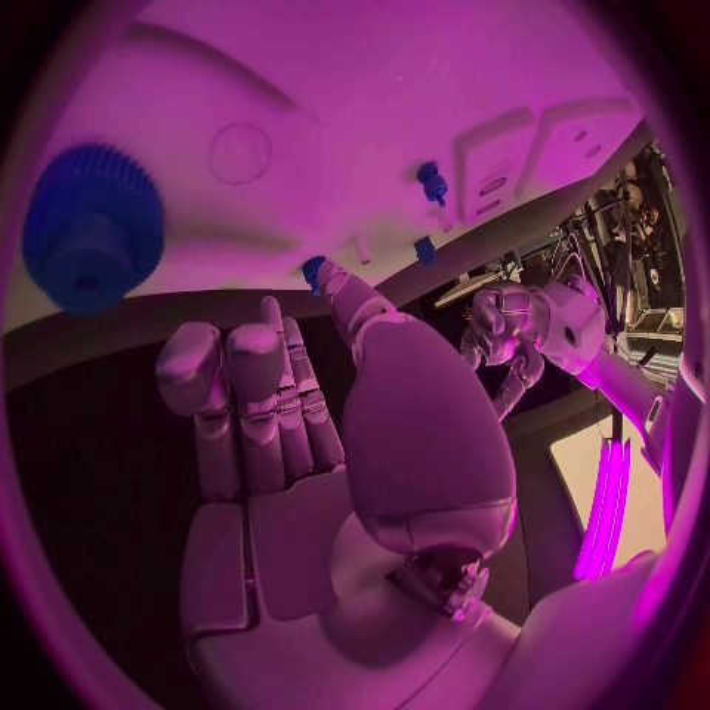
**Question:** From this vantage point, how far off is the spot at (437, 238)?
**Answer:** Around 0.210 m.

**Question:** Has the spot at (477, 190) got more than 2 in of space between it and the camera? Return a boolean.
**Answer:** true

